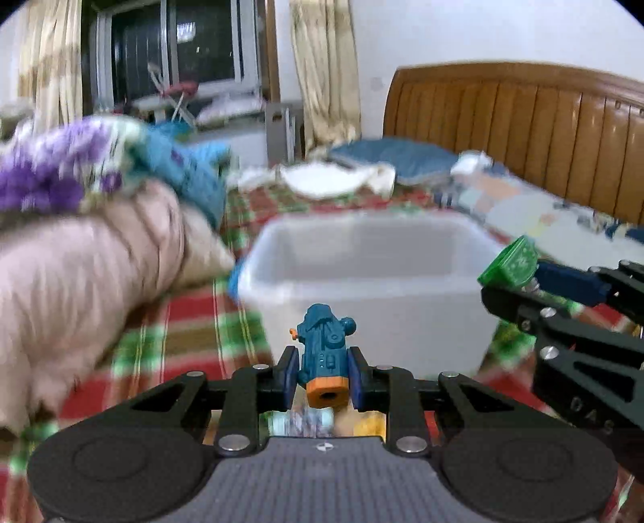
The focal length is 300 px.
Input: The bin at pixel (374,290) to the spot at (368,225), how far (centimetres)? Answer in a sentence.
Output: Measured point to point, the bin at pixel (374,290) and the spot at (368,225) are 17.1 centimeters apart.
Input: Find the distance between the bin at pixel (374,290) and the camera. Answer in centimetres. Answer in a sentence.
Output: The camera depth at the bin at pixel (374,290) is 23.6 centimeters.
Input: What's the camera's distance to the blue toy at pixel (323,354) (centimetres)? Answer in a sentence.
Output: The camera depth at the blue toy at pixel (323,354) is 13.6 centimeters.
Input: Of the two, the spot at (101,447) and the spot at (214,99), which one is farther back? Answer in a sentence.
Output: Ranking the spot at (101,447) and the spot at (214,99) by depth, the farther comes out as the spot at (214,99).
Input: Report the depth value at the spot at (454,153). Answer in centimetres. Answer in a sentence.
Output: The spot at (454,153) has a depth from the camera of 113.0 centimeters.
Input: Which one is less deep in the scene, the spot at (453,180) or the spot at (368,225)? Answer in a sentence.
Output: Comparing the spot at (453,180) and the spot at (368,225), the smaller distance from the camera belongs to the spot at (368,225).
